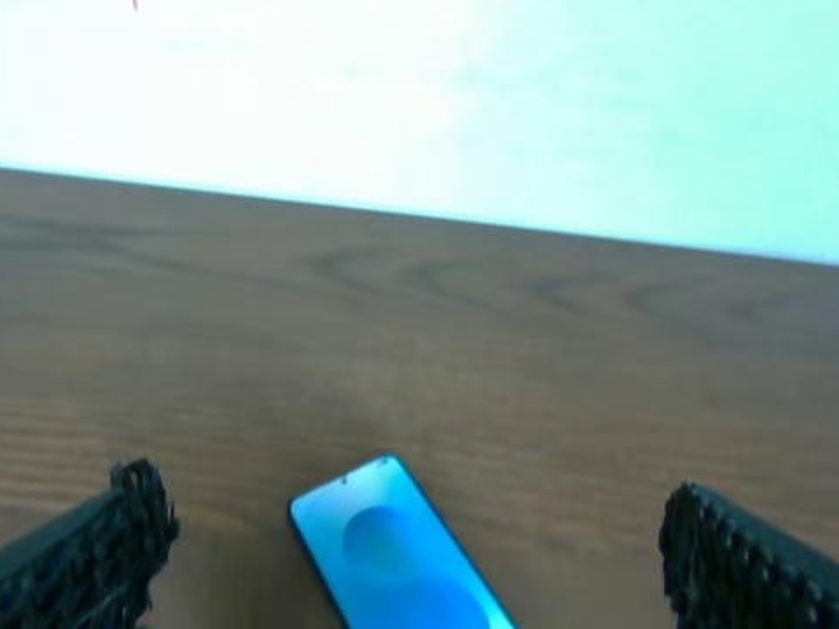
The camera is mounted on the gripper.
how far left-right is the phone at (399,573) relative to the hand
Best guess: 0.9 cm left.
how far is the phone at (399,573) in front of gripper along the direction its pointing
Estimated 14.3 cm.
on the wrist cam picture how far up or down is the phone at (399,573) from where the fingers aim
18.9 cm down in the wrist view.
